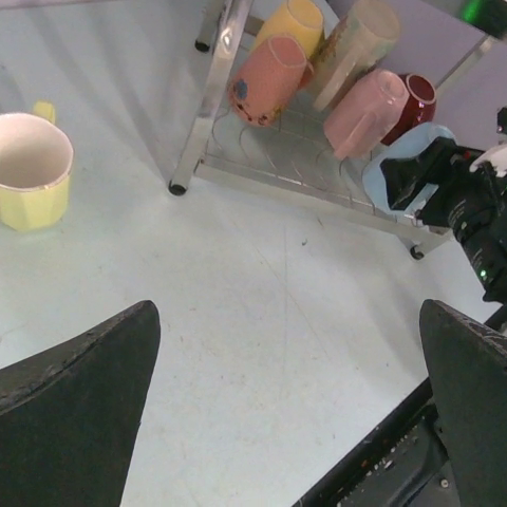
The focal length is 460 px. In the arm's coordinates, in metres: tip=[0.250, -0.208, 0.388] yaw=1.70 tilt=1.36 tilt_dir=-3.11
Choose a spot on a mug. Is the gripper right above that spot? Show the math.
Mug: at (20, 150)
Going straight down, the gripper lands at: (134, 424)
Error right in the image ~ -0.151 m
Error up in the image ~ 0.237 m
Image right, in the arm's axes = (cos(yaw), sin(yaw)) = (cos(1.70), sin(1.70)) = (-0.129, 0.992)
Image up, in the arm's axes = (-sin(yaw), cos(yaw)) = (-0.992, -0.129)
Move = error right * image right + error up * image up = -0.151 * (-0.129, 0.992) + 0.237 * (-0.992, -0.129) = (-0.216, -0.180) m
Target = tip + move = (0.250, -0.208) + (-0.216, -0.180) = (0.034, -0.388) m
Distance to move = sqrt((-0.216)**2 + (-0.180)**2) = 0.281 m
Lined up (within 0.02 m)? 0.281 >= 0.02, so no
